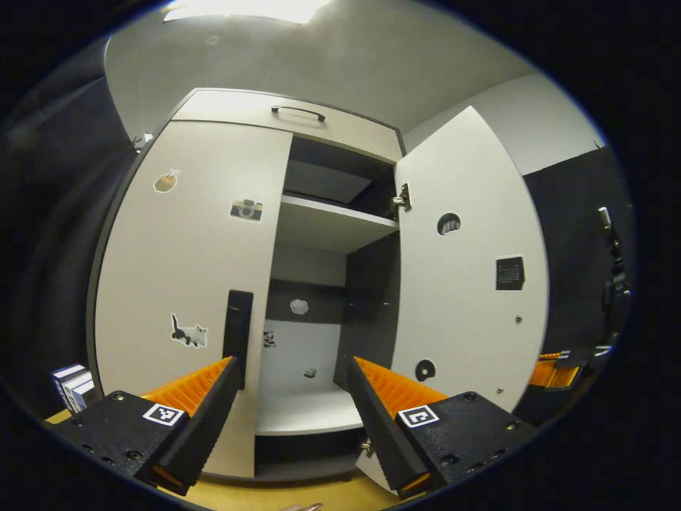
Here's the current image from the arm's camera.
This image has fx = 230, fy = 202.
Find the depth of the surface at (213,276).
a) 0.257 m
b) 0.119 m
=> a
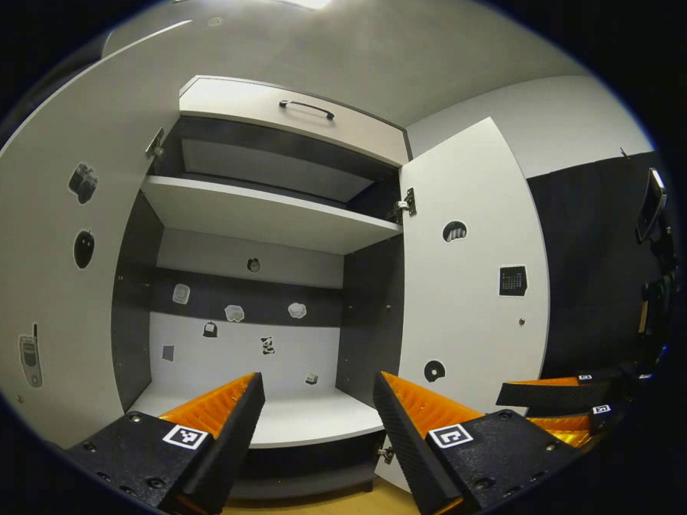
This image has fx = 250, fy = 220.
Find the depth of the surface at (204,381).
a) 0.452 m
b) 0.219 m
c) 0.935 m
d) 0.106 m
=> a
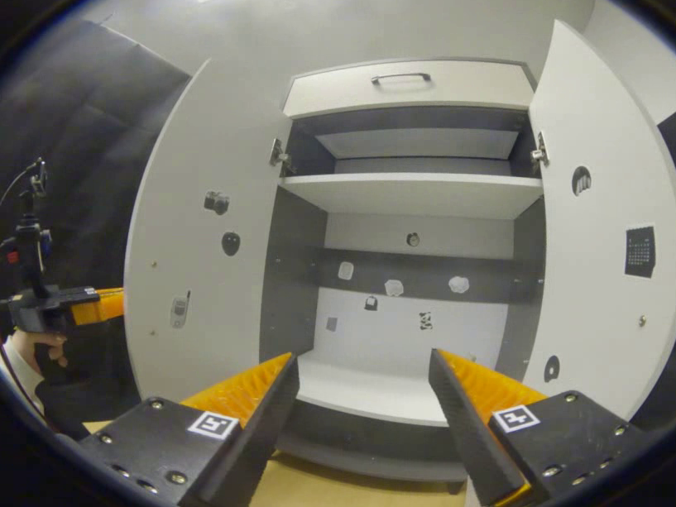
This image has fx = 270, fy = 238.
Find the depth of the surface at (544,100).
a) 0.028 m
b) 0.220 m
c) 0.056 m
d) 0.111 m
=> b
